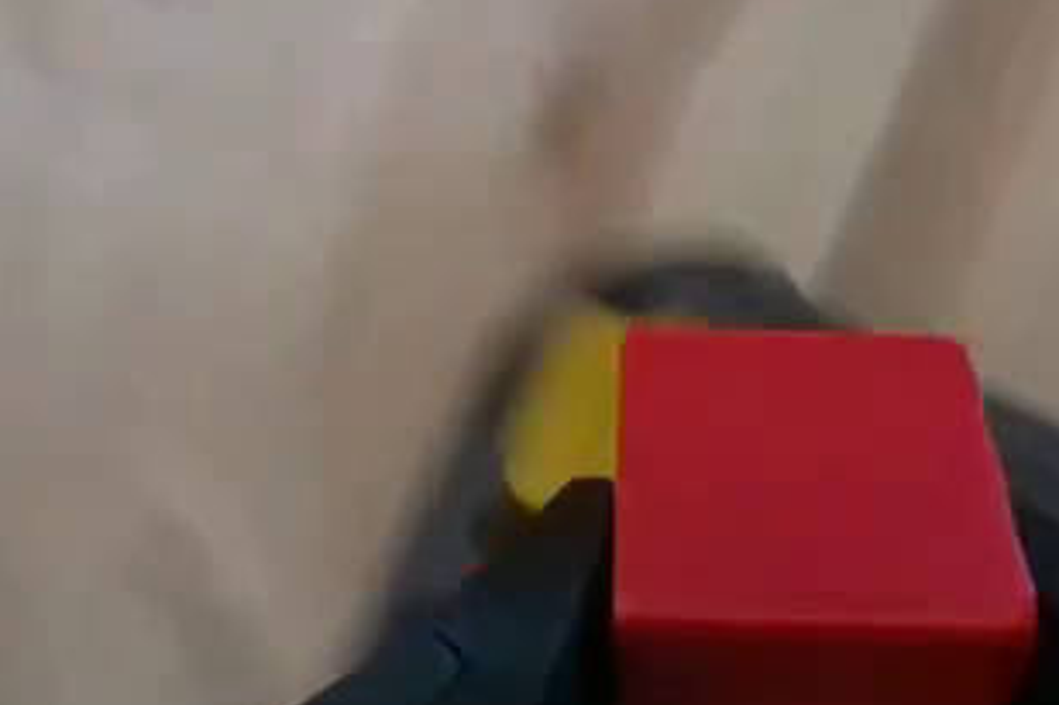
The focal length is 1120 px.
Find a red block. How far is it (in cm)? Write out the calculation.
Position in the image: (826, 593)
Edges: (616, 564), (1021, 569)
Size in pixels = √((1021 - 616)² + (569 - 564)²) = 405 px
Physical size ≈ 2.9 cm
Depth = focal length × physical size / size in pixels = 1120 × 2.9 / 405 = 8.0 cm
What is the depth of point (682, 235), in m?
0.199
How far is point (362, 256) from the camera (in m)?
0.187
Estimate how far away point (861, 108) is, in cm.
20.3
